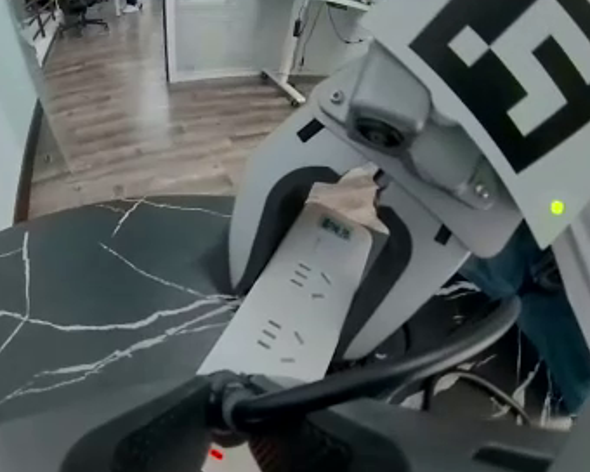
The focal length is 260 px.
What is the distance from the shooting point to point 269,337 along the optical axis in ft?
0.406

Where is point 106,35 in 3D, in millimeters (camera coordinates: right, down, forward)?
(-1732, -2111, 1827)

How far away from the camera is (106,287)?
0.437ft

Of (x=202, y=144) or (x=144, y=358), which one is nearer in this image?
(x=144, y=358)

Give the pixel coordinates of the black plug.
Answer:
(229,399)

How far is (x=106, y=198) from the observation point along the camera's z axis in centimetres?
87.6

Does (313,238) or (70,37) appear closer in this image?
(313,238)

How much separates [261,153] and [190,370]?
11.9 centimetres

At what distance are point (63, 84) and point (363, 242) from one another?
2.210m

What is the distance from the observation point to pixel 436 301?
0.687 feet

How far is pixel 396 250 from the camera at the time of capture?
4.86 inches

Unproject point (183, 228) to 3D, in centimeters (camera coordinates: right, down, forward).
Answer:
(-8.0, -0.6, 17.7)

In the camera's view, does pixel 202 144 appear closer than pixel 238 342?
No

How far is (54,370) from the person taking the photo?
0.094 metres

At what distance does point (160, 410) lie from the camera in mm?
64

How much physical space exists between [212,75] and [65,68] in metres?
1.254

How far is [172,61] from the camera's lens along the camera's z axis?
1.368m

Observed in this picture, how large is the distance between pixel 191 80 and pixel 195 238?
1826mm
